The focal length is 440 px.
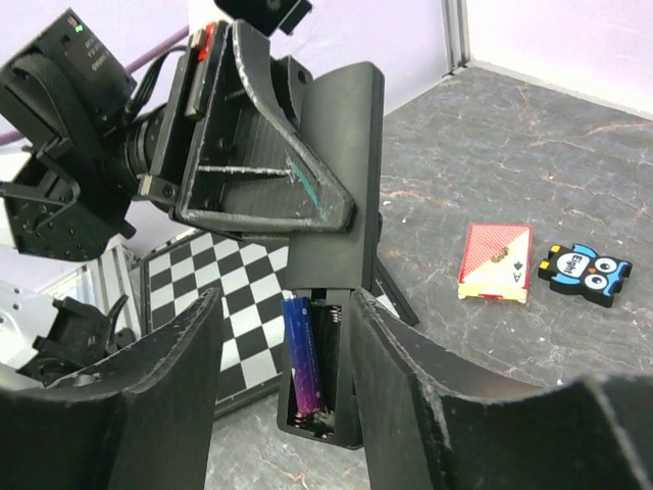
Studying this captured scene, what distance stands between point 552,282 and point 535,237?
2.90 inches

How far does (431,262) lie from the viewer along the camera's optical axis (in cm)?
53.2

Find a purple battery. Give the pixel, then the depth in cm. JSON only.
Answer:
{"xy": [301, 357], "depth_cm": 16.5}

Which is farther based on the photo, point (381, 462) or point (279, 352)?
point (279, 352)

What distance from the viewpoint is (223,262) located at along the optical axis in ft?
1.986

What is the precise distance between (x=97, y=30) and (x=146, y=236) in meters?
0.334

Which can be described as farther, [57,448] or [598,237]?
[598,237]

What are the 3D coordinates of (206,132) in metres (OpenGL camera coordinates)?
(-0.055, 0.052, -0.198)

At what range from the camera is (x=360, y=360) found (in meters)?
0.123

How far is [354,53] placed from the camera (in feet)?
2.541

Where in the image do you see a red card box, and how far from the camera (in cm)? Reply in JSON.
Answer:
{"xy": [495, 262], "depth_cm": 48.1}

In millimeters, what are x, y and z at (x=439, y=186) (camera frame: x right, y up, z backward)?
(152, 80, -617)

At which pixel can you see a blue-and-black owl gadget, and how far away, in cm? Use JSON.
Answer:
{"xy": [585, 274], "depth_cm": 44.7}

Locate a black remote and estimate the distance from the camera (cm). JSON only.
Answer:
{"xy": [338, 153], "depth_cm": 17.8}

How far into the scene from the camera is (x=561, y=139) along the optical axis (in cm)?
61.3

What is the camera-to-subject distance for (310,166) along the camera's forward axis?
0.175 metres

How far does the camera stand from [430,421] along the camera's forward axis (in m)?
0.064

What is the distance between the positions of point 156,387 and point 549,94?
756 mm

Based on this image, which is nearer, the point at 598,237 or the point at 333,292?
the point at 333,292

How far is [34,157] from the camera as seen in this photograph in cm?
28.1

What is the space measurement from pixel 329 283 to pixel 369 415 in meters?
0.065
